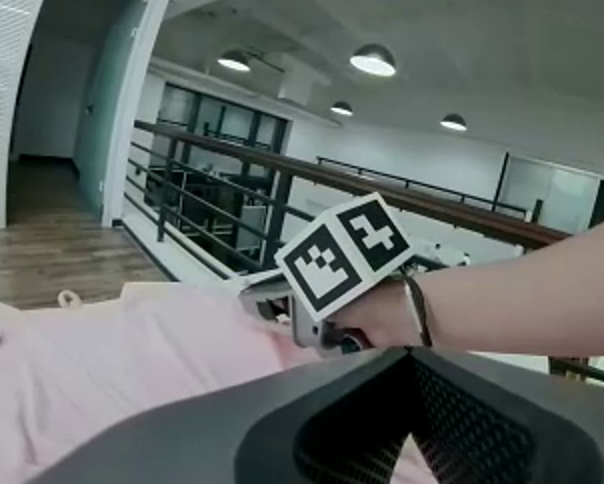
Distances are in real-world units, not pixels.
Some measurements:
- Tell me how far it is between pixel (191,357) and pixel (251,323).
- about 4.5 inches
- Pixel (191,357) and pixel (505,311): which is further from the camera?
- pixel (191,357)
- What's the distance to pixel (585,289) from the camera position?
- about 5.2 inches
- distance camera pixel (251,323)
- about 18.8 inches
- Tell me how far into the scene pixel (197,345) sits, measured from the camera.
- about 16.0 inches
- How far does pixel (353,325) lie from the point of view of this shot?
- about 10.2 inches
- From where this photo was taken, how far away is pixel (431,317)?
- about 8.6 inches
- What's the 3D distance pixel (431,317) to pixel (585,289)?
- about 4.6 inches
